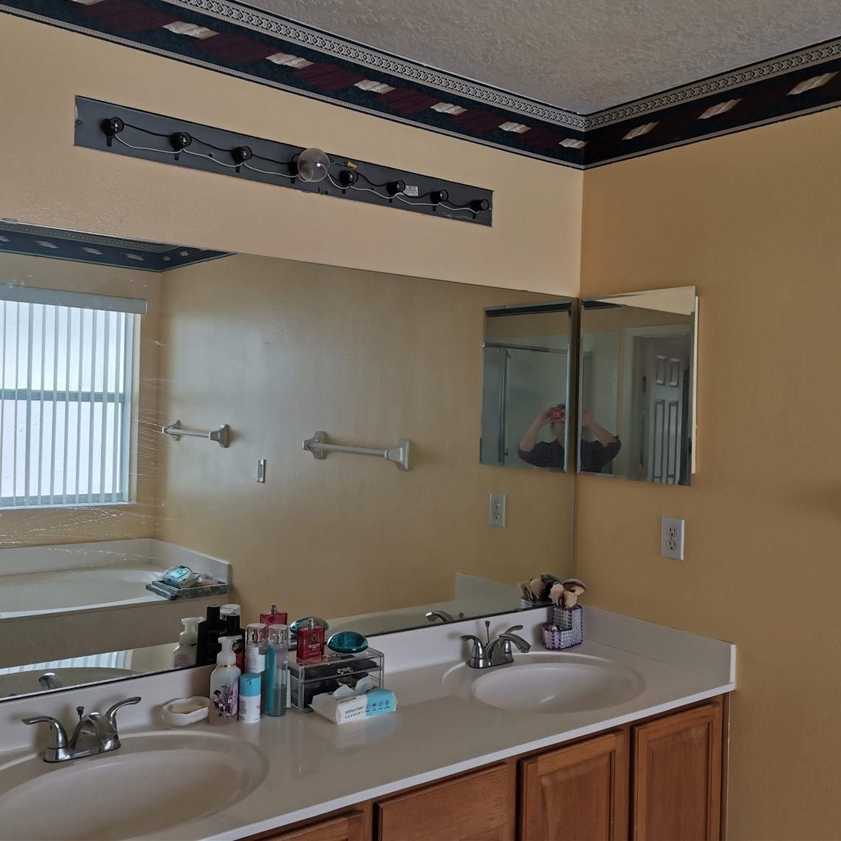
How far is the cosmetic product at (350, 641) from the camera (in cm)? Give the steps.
Endpoints: (326, 644), (368, 641)
Real span ≈ 10.2 cm
Span in the image = √((368 − 326)² + (644 − 641)²) = 42 px
Focal length ≈ 890 px
Depth = focal length × real span / span in the image = 890 × 10.2 / 42 = 216.1 cm
